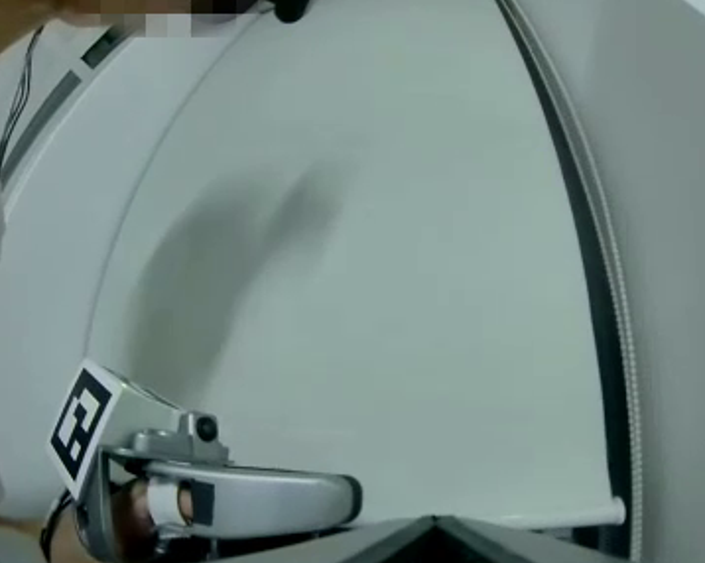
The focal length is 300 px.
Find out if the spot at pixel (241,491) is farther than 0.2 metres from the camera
nope
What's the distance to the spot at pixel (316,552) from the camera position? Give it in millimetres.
It's roughly 63 millimetres from the lens.
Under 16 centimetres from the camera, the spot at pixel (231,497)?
yep
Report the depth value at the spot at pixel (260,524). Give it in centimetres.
It's roughly 10.2 centimetres from the lens.
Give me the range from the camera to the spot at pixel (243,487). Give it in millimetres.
Roughly 108 millimetres from the viewpoint.
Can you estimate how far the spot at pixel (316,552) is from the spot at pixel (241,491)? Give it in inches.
I get 2.3 inches.
